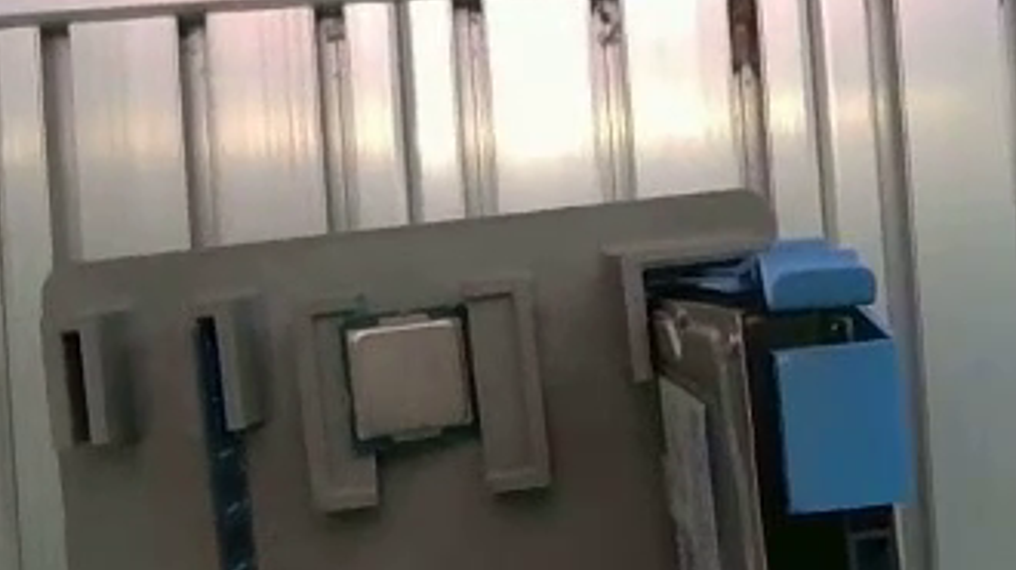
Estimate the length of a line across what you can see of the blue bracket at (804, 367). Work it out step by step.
Real span: about 4.3 cm
Endpoints: (767, 250), (849, 505)
Apparent span = sqrt((849 - 767)^2 + (505 - 250)^2) = 268 px
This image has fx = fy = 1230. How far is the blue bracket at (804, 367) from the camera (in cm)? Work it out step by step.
Distance = focal length * real span / apparent span = 1230 * 4.3 / 268 = 19.7 cm
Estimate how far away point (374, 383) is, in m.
0.332
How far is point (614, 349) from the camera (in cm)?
34.3
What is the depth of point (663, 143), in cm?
35.5
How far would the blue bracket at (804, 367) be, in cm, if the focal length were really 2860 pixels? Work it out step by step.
Distance = focal length * real span / apparent span = 2860 * 4.3 / 268 = 45.9 cm
